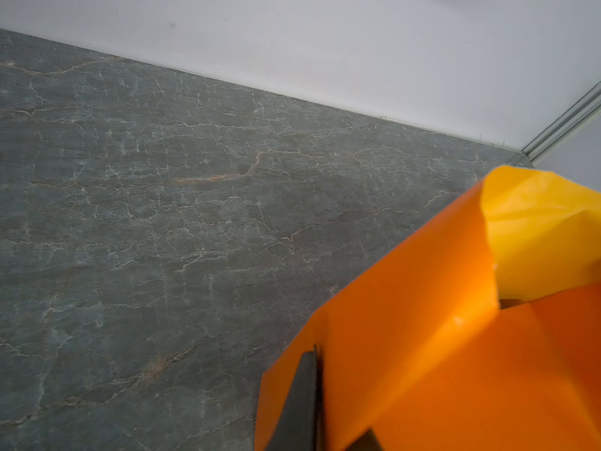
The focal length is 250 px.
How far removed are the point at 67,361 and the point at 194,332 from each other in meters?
0.078

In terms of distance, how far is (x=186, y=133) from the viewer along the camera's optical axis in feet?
1.045

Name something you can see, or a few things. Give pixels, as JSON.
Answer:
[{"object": "paper", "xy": [458, 348]}]

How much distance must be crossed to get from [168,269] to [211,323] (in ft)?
0.195

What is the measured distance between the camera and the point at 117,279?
0.218 m

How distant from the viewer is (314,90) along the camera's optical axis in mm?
433

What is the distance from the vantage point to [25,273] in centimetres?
20.5

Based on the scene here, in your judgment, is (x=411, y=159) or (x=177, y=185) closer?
(x=177, y=185)

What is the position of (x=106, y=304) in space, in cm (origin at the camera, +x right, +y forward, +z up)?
(-14.8, 20.7, -5.6)

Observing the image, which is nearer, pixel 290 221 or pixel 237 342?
pixel 237 342

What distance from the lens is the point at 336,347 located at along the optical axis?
7.7cm

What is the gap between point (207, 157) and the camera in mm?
307

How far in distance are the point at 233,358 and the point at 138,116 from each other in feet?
0.918

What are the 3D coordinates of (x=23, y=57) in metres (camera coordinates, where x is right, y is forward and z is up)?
(-0.319, 0.314, 0.181)

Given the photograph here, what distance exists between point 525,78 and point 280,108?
47.9 centimetres

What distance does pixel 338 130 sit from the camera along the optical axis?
15.96 inches

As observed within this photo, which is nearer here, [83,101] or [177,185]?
[177,185]

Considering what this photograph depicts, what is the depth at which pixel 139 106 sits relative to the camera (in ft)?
1.056
